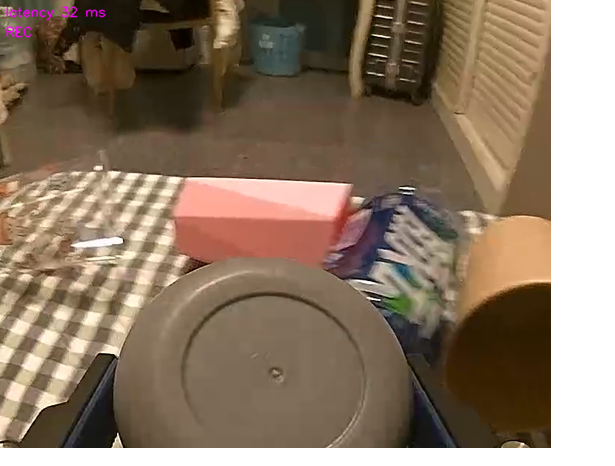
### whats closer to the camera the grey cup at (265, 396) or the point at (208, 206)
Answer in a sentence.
It looks like the grey cup at (265, 396) is nearer.

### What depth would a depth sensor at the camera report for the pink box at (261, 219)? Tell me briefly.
24.5 centimetres, roughly.

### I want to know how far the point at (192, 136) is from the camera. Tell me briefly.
Depth: 172.1 centimetres.

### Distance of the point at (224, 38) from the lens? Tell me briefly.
170.5 centimetres or so.

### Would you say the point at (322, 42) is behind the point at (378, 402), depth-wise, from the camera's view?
yes

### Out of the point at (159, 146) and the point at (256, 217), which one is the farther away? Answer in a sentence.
I'd go with the point at (159, 146).

